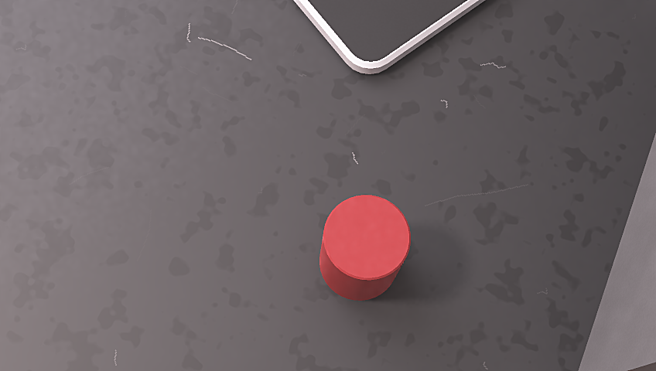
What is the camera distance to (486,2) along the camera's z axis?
0.35 m

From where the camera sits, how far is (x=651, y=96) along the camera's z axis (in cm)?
34.5

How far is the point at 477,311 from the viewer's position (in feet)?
1.04

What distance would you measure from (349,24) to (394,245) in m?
0.10

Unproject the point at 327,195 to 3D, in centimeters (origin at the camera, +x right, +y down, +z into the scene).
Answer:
(0.0, 0.3, 32.8)

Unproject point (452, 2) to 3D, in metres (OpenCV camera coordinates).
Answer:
(0.047, -0.069, 0.344)

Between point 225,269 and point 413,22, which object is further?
point 413,22

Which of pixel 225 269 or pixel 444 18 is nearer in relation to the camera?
pixel 225 269

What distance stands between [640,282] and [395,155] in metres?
0.10

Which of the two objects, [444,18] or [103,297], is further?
[444,18]

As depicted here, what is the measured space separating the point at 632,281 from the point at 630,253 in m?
0.02

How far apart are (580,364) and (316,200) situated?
0.11 meters

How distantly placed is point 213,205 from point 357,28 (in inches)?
3.35

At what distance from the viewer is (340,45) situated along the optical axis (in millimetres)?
338

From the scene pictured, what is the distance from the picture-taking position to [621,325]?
0.932 ft

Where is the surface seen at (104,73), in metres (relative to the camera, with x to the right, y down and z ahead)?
(-0.083, -0.042, 0.338)

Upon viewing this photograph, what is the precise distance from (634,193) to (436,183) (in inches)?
2.87

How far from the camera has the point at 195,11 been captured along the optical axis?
348 millimetres

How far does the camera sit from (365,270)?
0.928 feet

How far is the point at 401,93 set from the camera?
341 millimetres

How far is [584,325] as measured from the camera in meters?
0.32
